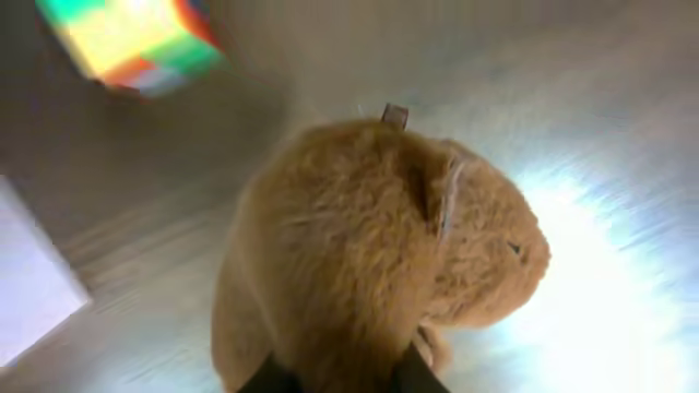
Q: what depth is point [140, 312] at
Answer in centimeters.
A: 24.0 cm
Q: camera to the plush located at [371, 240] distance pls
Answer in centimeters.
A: 7.6 cm
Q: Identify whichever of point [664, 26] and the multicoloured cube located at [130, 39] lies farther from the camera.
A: point [664, 26]
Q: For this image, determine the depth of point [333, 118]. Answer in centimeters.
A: 21.9 cm
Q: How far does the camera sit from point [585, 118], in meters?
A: 0.228 m
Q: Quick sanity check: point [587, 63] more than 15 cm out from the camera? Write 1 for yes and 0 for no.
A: 1
